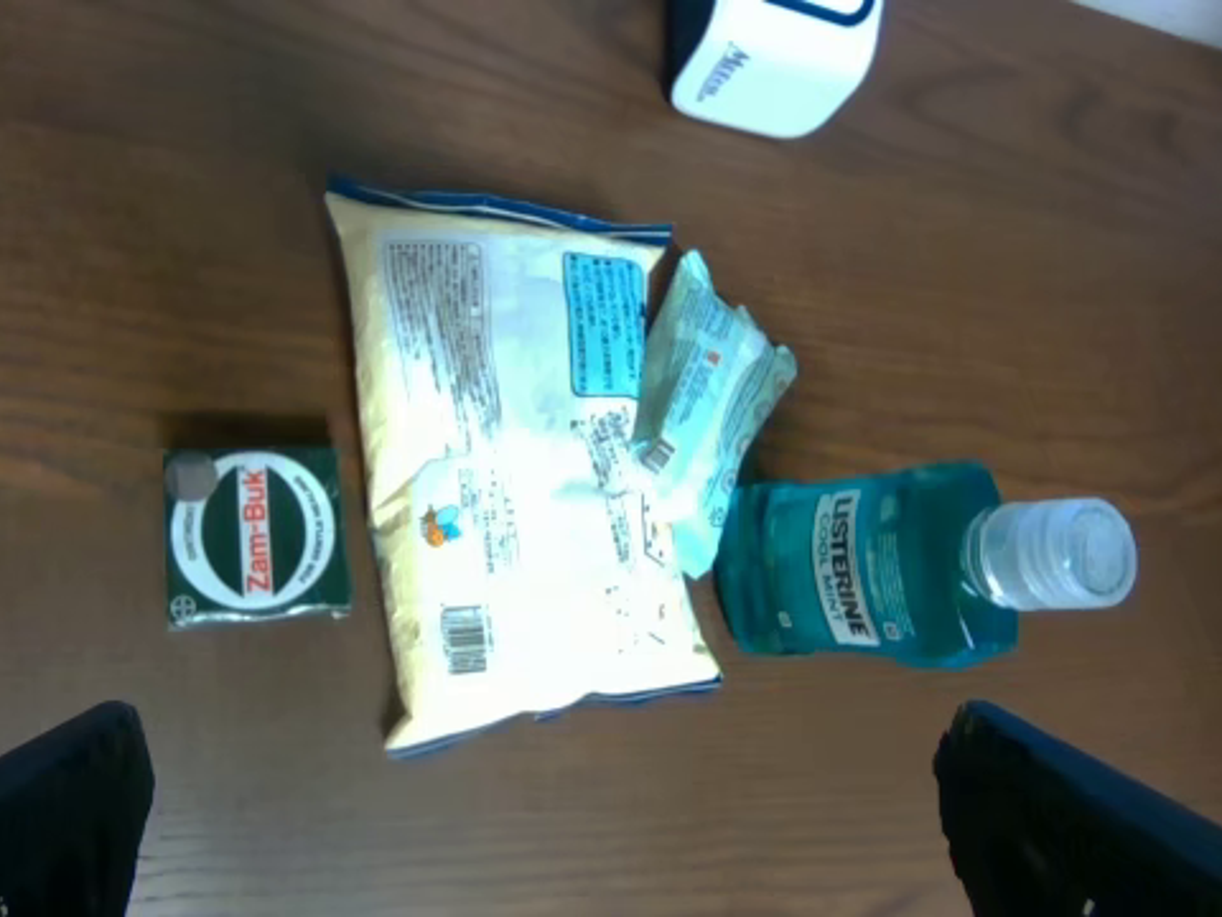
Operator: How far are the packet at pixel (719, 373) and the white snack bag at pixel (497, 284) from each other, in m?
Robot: Roughly 0.116 m
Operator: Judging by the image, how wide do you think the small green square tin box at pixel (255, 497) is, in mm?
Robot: Roughly 59 mm
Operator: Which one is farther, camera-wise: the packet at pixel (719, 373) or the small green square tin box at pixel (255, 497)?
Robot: The packet
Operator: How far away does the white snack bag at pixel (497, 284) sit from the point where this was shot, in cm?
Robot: Roughly 29.5 cm
